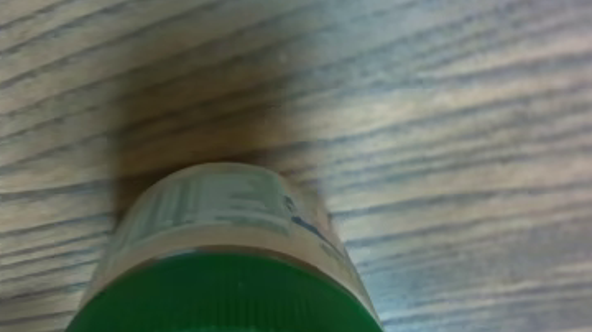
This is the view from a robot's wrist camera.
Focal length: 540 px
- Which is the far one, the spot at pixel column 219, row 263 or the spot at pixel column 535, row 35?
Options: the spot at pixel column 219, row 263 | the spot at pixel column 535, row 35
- the spot at pixel column 535, row 35
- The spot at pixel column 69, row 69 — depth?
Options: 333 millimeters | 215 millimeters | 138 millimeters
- 138 millimeters
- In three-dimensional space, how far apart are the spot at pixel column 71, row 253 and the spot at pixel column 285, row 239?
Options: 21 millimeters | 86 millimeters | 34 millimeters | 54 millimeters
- 86 millimeters
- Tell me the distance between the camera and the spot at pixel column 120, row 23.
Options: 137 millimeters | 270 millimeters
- 137 millimeters
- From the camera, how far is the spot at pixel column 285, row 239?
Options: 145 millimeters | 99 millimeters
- 99 millimeters
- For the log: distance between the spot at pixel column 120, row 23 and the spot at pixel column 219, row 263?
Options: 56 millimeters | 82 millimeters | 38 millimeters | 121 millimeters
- 82 millimeters
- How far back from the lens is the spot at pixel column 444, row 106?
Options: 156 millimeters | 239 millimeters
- 156 millimeters
